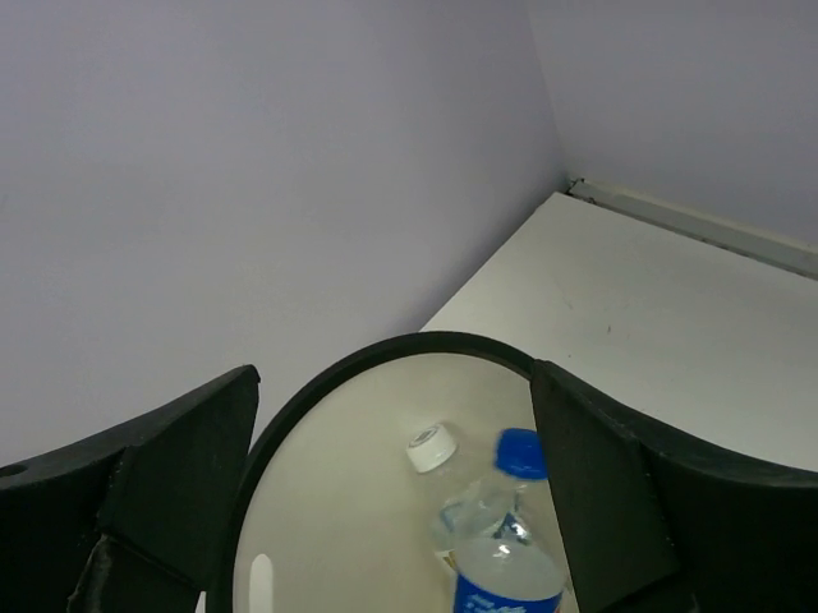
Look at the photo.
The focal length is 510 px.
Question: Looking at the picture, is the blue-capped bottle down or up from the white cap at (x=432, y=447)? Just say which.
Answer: down

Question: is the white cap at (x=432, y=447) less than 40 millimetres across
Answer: yes

